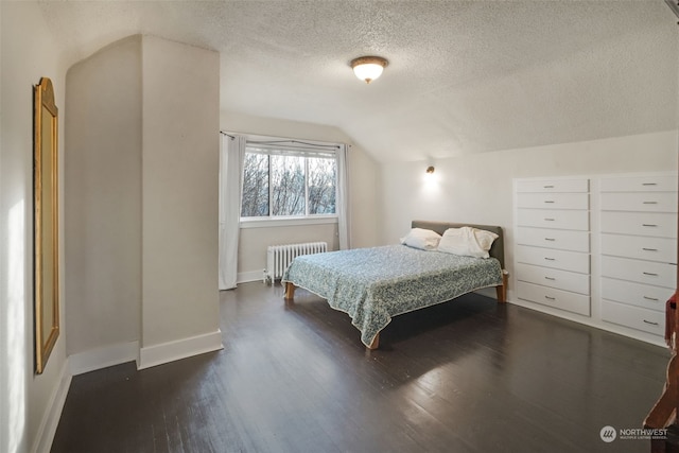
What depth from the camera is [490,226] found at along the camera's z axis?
14.1 feet

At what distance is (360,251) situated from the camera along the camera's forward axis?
4.41 meters

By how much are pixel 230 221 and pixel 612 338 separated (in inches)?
172

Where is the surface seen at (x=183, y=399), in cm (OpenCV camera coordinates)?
(-98, 109, 216)

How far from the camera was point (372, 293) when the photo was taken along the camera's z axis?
9.59 feet

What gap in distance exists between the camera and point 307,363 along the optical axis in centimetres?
262

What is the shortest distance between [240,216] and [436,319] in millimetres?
2979

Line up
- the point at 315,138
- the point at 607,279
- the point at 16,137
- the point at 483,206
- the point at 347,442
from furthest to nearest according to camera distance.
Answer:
the point at 315,138 → the point at 483,206 → the point at 607,279 → the point at 347,442 → the point at 16,137

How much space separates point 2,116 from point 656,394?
3664 millimetres

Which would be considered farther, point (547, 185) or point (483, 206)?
point (483, 206)

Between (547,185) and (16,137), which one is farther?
(547,185)

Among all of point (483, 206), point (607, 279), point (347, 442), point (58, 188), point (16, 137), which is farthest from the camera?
point (483, 206)

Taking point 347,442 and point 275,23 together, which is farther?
point 275,23

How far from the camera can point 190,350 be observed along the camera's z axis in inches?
108

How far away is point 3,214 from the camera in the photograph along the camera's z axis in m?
1.23

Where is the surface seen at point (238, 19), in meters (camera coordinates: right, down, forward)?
(-0.68, -1.39, 2.31)

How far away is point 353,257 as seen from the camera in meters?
4.06

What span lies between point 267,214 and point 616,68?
4.30 m

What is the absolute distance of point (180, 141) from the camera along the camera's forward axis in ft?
8.77

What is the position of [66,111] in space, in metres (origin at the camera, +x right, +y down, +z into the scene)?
(-1.92, -0.81, 2.42)

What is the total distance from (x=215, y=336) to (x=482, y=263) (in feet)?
9.33

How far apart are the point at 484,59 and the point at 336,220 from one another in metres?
3.45

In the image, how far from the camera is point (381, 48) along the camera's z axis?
272cm
